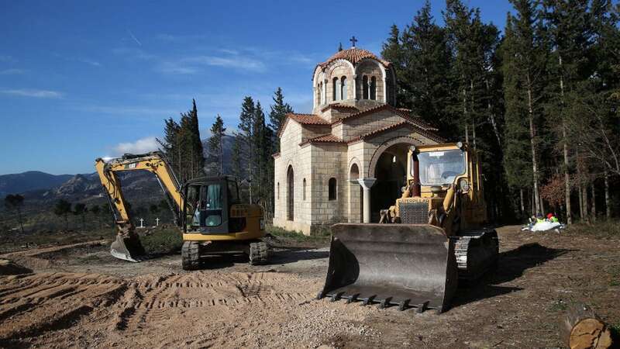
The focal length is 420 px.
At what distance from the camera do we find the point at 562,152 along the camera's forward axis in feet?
74.0

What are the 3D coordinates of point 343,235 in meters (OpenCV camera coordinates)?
(0.63, 1.14, 7.96)

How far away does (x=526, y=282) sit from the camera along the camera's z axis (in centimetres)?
845

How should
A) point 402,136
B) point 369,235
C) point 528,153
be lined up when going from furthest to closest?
point 528,153
point 402,136
point 369,235

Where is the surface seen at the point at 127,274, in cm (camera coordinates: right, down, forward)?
(-472, 259, 1098)

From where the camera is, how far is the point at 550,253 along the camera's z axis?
1248 centimetres

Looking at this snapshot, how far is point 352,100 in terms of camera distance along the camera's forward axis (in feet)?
77.9

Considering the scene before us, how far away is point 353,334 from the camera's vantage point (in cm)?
565

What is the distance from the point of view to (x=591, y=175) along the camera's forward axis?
19922 mm

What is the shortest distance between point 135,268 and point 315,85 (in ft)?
55.4

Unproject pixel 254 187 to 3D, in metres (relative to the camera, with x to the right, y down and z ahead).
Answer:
(-6.17, 1.42, 47.31)

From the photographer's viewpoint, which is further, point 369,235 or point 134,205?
point 134,205

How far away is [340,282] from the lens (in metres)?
7.86

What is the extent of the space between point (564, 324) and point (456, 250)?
2.81 m

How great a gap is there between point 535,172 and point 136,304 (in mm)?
22435

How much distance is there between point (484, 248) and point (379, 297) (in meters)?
3.20

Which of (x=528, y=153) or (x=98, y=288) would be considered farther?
(x=528, y=153)

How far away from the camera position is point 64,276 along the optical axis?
1023 centimetres

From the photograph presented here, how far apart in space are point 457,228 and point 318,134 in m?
14.6

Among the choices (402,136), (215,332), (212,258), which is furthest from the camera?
(402,136)

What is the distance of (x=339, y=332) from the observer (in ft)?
18.8

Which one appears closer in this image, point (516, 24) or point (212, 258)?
point (212, 258)

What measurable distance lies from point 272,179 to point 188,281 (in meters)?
35.8
